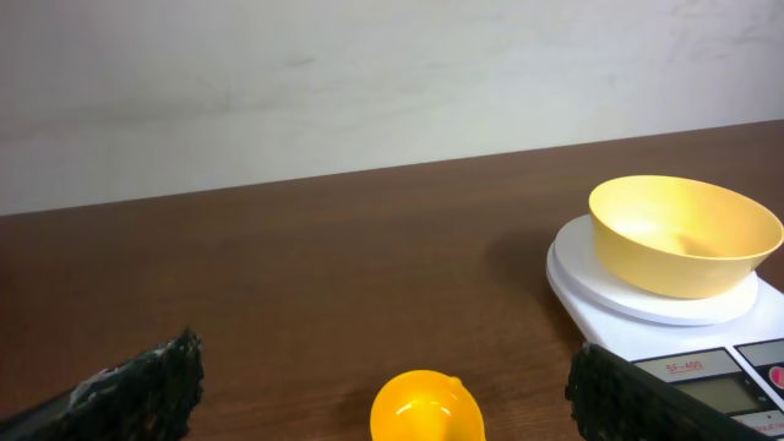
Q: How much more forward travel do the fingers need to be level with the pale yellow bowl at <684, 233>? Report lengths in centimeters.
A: 22.3 centimeters
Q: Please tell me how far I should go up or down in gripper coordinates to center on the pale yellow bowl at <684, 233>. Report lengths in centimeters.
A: 8.3 centimeters down
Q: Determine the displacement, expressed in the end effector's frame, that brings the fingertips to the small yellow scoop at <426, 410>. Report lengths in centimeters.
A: 2.2 centimeters right / 13.8 centimeters down / 9.6 centimeters forward
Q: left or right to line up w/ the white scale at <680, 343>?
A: right
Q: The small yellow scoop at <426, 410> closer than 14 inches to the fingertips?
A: yes
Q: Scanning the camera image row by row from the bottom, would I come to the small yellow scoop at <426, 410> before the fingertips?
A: yes
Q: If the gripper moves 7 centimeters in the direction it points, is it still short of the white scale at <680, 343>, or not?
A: yes
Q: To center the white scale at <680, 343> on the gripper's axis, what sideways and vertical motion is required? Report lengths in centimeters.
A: 19.4 centimeters right / 11.8 centimeters down
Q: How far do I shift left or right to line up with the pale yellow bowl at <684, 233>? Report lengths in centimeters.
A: 24.6 centimeters right
